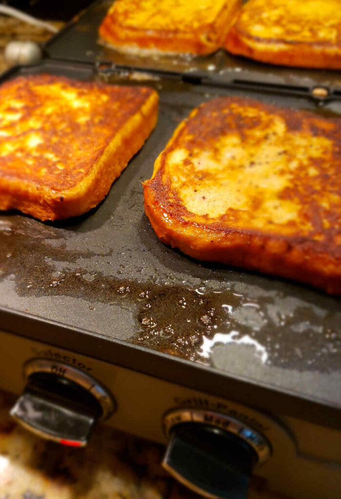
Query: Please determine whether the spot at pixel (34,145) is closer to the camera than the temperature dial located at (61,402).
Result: No
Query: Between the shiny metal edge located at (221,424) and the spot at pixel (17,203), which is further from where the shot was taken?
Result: spot at pixel (17,203)
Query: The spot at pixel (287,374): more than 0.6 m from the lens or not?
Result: No
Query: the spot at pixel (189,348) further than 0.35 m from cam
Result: No
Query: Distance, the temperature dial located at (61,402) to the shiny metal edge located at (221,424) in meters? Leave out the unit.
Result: 0.077
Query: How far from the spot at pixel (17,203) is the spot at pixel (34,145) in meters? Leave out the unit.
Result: 0.043
